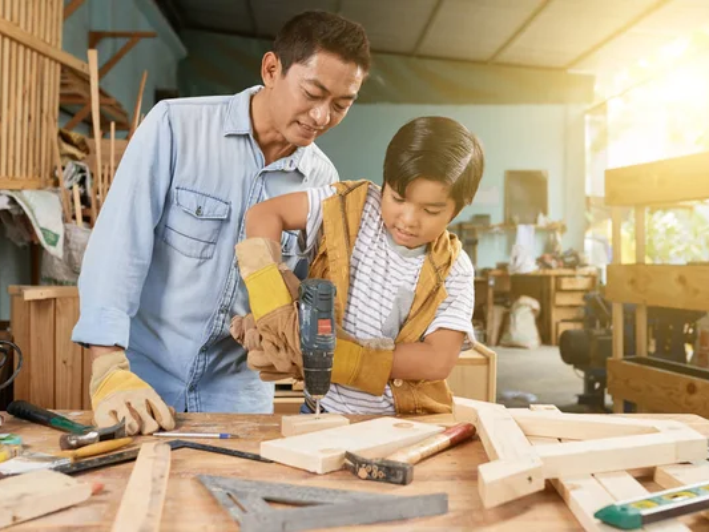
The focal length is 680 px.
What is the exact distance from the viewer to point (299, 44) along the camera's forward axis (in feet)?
5.60

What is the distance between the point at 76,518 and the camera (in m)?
0.93

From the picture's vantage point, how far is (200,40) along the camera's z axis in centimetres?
1041

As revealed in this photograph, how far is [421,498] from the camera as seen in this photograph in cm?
95

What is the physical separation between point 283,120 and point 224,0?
7798mm

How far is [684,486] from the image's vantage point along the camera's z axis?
1032 millimetres

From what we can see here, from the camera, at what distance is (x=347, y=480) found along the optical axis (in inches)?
43.3

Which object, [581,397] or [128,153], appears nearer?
[128,153]

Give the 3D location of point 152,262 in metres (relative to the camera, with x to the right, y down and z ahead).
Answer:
(-0.55, -0.01, 1.87)

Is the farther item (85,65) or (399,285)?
(85,65)

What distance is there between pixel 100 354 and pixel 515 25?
8166 mm

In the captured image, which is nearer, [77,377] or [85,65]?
[77,377]

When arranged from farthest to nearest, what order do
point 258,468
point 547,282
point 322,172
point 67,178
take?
point 547,282, point 67,178, point 322,172, point 258,468

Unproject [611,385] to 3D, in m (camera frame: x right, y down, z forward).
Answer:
(1.38, 0.64, 3.68)

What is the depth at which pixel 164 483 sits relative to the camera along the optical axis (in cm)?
101

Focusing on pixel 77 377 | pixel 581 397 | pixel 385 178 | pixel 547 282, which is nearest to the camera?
pixel 385 178

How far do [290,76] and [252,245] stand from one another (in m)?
0.48

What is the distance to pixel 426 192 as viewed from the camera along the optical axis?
61.4 inches

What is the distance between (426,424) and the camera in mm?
1378

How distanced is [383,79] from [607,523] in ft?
33.3

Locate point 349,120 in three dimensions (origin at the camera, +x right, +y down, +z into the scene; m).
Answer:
(-0.08, -2.21, 10.38)

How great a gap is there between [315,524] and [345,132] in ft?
32.2

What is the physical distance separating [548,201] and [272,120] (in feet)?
30.3
